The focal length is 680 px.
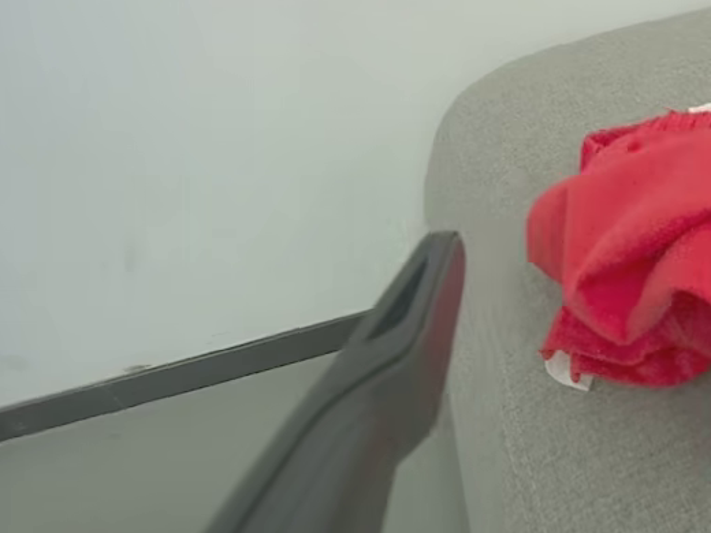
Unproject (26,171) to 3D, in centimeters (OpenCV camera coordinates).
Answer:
(-27.6, -8.5, 68.6)

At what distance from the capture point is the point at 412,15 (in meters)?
0.534

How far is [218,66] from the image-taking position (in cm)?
58.8

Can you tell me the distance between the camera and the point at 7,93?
0.626m

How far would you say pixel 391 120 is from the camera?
0.614 metres

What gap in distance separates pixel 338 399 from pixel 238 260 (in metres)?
0.694

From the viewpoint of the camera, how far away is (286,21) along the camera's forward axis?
550 mm

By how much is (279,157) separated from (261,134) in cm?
2.8

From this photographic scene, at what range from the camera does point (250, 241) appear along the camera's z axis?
2.432ft

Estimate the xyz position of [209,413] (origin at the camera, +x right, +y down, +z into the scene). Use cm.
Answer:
(-13.5, 14.3, 74.4)

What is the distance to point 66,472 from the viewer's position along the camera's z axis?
750 mm

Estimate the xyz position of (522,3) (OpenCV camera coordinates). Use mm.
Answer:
(127, -208, 512)

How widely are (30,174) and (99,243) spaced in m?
0.094

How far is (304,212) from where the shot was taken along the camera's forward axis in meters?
0.707

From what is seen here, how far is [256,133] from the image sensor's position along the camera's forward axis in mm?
636
